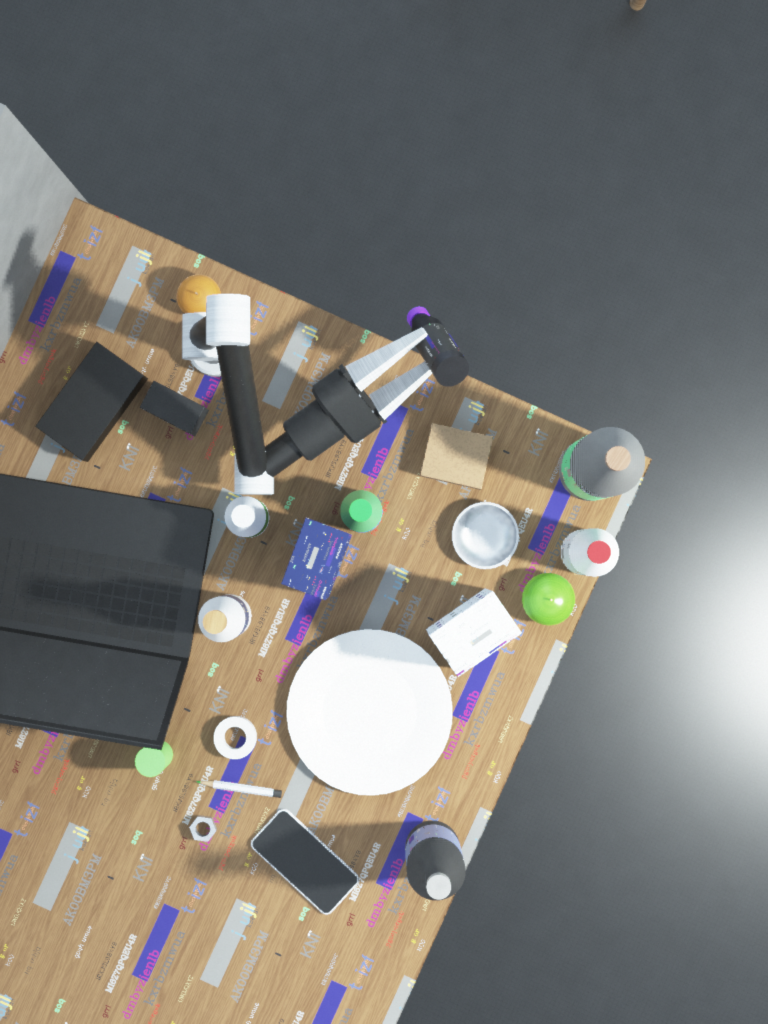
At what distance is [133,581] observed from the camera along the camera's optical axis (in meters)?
2.557

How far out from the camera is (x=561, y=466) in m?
2.531

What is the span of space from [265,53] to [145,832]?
1607 mm

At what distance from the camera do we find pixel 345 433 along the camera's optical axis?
2.465 m

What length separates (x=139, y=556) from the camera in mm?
2559

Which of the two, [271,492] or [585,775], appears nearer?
[271,492]

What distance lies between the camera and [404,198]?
3.479 meters

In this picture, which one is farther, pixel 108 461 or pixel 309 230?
pixel 309 230

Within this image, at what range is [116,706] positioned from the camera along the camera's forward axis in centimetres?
244.6

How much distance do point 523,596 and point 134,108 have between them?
1.456 meters

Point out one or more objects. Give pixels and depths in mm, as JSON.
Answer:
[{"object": "box", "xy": [91, 402], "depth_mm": 2526}]

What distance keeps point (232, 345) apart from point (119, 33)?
1476 mm

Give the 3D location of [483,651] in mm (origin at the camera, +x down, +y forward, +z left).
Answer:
(181, 2389, -129)

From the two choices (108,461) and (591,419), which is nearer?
(108,461)

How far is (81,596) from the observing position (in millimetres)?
2557

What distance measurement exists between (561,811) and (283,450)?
1273 mm

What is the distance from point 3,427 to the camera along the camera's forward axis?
2.575 m

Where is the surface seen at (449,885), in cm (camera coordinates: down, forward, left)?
(45.8, 226.1, -8.0)
